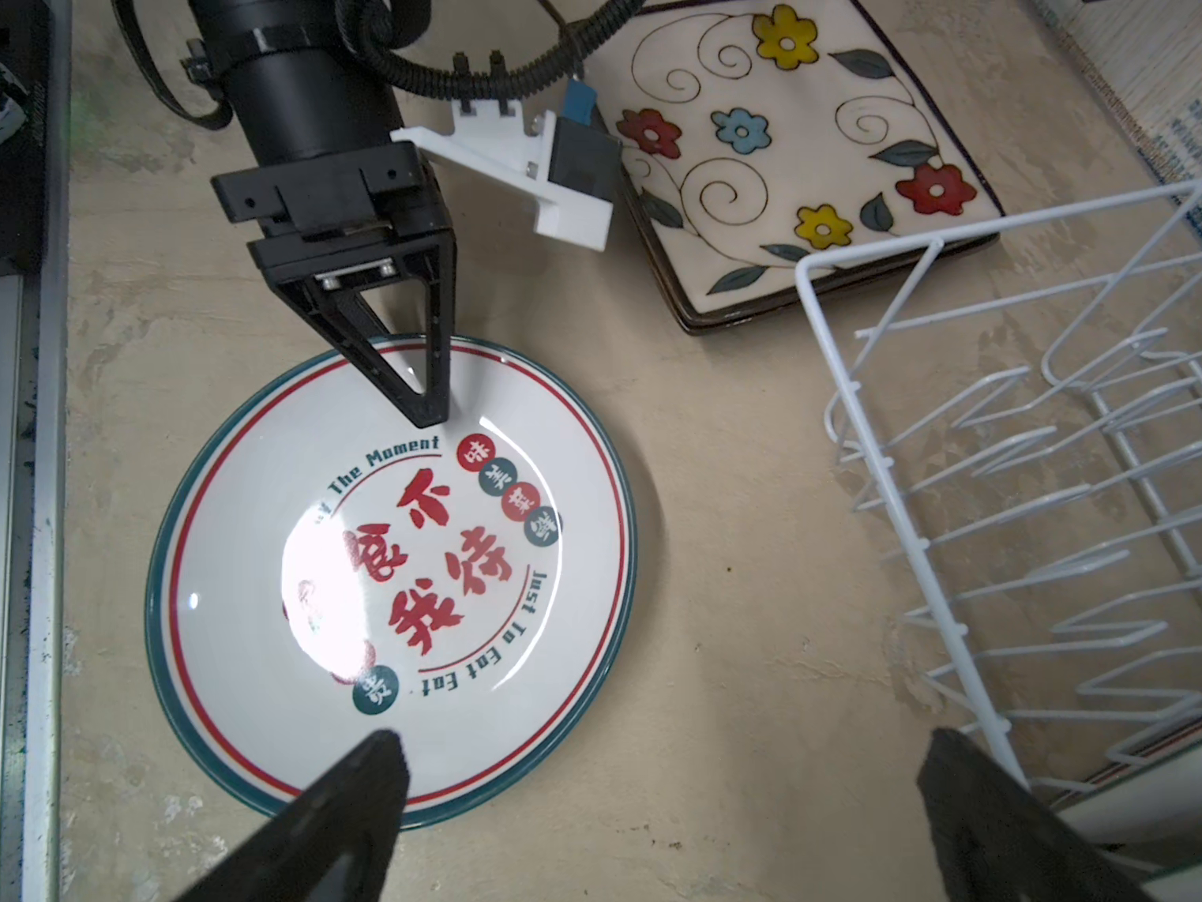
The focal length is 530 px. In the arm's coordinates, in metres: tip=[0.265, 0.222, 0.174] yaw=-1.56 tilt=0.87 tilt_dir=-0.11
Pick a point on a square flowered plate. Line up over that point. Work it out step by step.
Square flowered plate: pixel (783, 145)
Where the gripper would land: (615, 732)
Gap right in the picture ≈ 0.087 m
Gap up in the picture ≈ 0.310 m
Picture right, in the arm's axes = (cos(yaw), sin(yaw)) = (cos(-1.56), sin(-1.56)) = (0.011, -1.000)
Picture up, in the arm's axes = (-sin(yaw), cos(yaw)) = (1.000, 0.011)
Move = gap right × picture right + gap up × picture up = 0.087 × (0.011, -1.000) + 0.310 × (1.000, 0.011) = (0.311, -0.084) m
Goal = tip + move = (0.265, 0.222) + (0.311, -0.084) = (0.576, 0.138) m
Distance to move = √(0.311² + (-0.084)²) = 0.322 m
Lined up to begin with (within 0.02 m)? 0.322 ≥ 0.02, so no
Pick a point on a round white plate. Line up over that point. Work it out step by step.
Round white plate: pixel (392, 571)
Where the gripper would land: (615, 732)
Gap right in the picture ≈ -0.108 m
Gap up in the picture ≈ 0.064 m
Picture right, in the arm's axes = (cos(yaw), sin(yaw)) = (cos(-1.56), sin(-1.56)) = (0.011, -1.000)
Picture up, in the arm's axes = (-sin(yaw), cos(yaw)) = (1.000, 0.011)
Move = gap right × picture right + gap up × picture up = -0.108 × (0.011, -1.000) + 0.064 × (1.000, 0.011) = (0.063, 0.109) m
Goal = tip + move = (0.265, 0.222) + (0.063, 0.109) = (0.328, 0.331) m
Distance to move = √(0.063² + 0.109²) = 0.126 m
Lined up to begin with (within 0.02 m)? 0.126 ≥ 0.02, so no
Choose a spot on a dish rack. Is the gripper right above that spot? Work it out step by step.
Dish rack: pixel (1145, 490)
Where the gripper would land: (615, 732)
Gap right in the picture ≈ 0.312 m
Gap up in the picture ≈ 0.124 m
Picture right, in the arm's axes = (cos(yaw), sin(yaw)) = (cos(-1.56), sin(-1.56)) = (0.011, -1.000)
Picture up, in the arm's axes = (-sin(yaw), cos(yaw)) = (1.000, 0.011)
Move = gap right × picture right + gap up × picture up = 0.312 × (0.011, -1.000) + 0.124 × (1.000, 0.011) = (0.127, -0.311) m
Goal = tip + move = (0.265, 0.222) + (0.127, -0.311) = (0.392, -0.089) m
Distance to move = √(0.127² + (-0.311)²) = 0.336 m
Lined up (within 0.02 m)? 0.336 ≥ 0.02, so no
